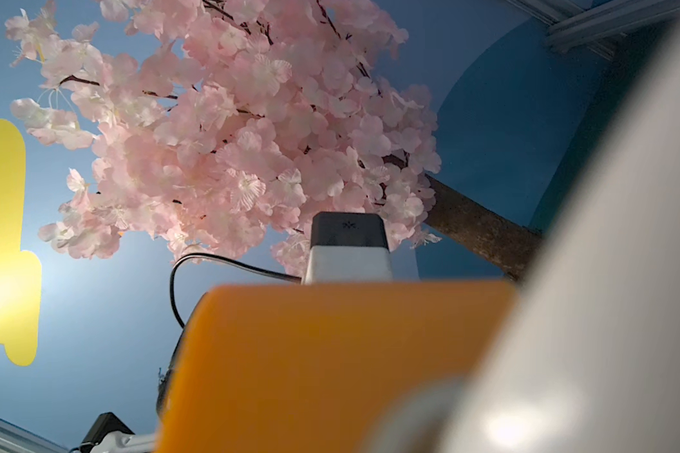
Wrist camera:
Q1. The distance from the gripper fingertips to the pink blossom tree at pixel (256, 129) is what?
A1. 35.0 centimeters

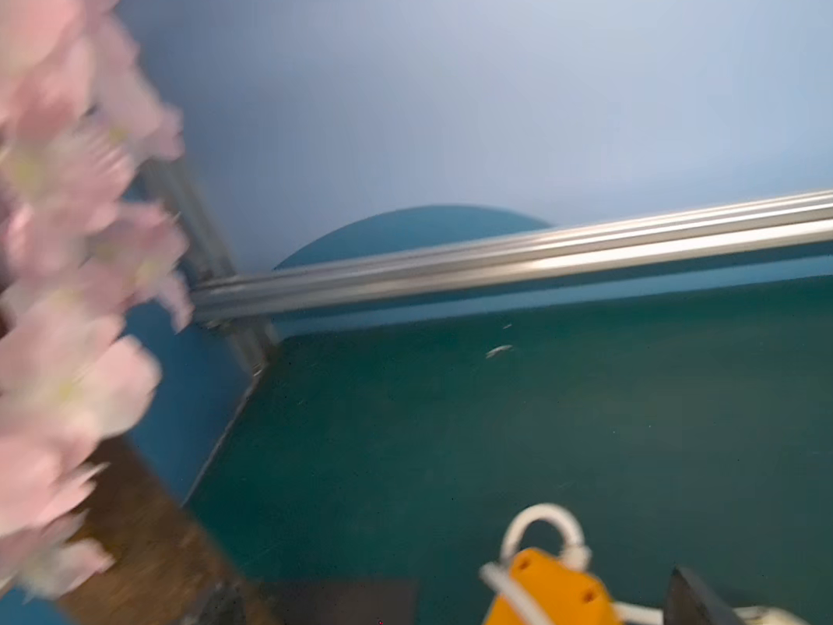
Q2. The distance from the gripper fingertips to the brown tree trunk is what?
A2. 17.3 centimeters

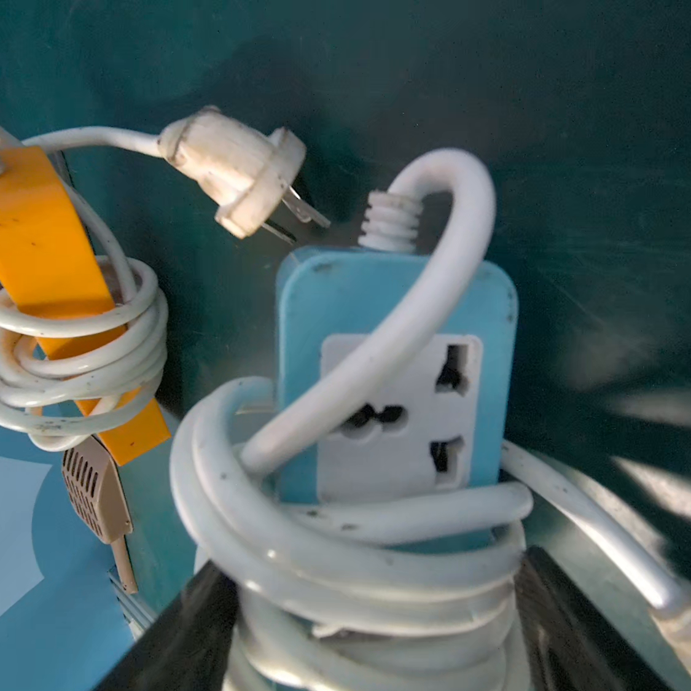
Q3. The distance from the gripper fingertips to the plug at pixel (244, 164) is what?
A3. 10.8 centimeters

